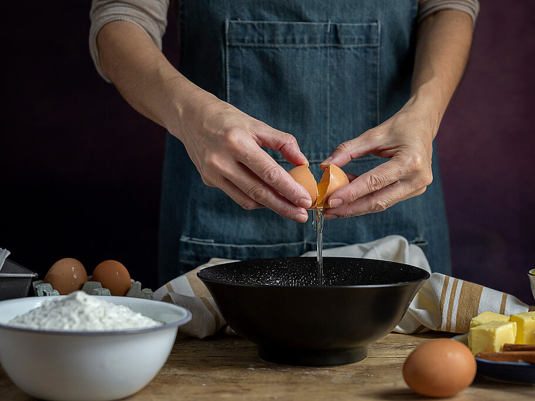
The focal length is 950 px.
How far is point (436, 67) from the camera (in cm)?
122.0
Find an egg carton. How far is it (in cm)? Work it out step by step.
Location: (92, 289)
Edge pixels: (32, 285), (152, 290)
Size in the image = √((152 − 32)² + (290 − 285)²) = 120 px
True size ≈ 12.6 cm
Distance = focal length × true size ÷ size in the image = 950 × 12.6 ÷ 120 = 99.8 cm
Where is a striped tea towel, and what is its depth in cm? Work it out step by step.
Location: (419, 315)
Edge pixels: (153, 295), (525, 305)
Size in the image = √((525 − 153)² + (305 − 295)²) = 372 px
True size ≈ 39.1 cm
Distance = focal length × true size ÷ size in the image = 950 × 39.1 ÷ 372 = 99.9 cm
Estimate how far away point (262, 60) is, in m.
1.281
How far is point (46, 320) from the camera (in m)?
0.774
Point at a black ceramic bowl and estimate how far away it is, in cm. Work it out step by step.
Location: (312, 305)
Edge pixels: (217, 303), (409, 303)
Size in the image = 409 − 217 = 192 px
True size ≈ 17.4 cm
Distance = focal length × true size ÷ size in the image = 950 × 17.4 ÷ 192 = 86.1 cm
